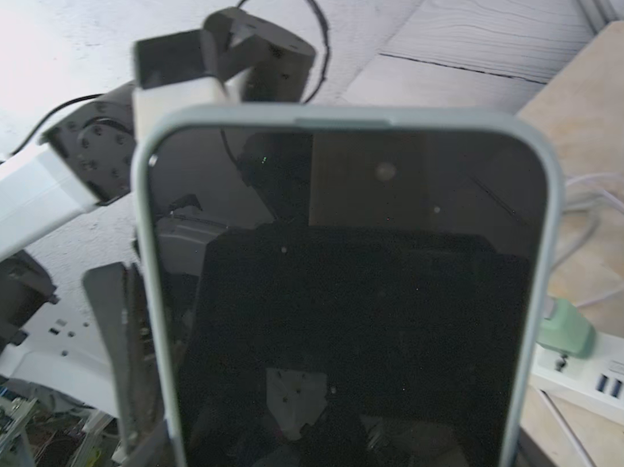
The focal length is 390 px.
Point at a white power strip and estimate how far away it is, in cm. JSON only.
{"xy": [616, 381], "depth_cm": 26.6}
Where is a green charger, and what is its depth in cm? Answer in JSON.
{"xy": [566, 333], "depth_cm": 27.9}
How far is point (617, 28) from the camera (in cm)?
56.3
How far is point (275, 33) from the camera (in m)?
0.232
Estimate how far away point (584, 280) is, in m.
0.361
